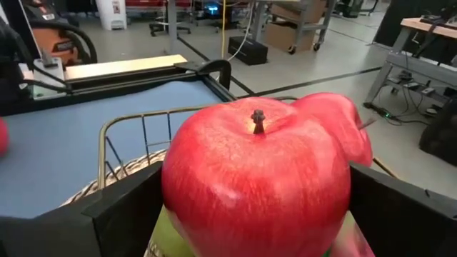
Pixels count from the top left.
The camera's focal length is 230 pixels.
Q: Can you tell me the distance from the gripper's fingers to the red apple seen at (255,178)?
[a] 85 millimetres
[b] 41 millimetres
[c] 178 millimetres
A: b
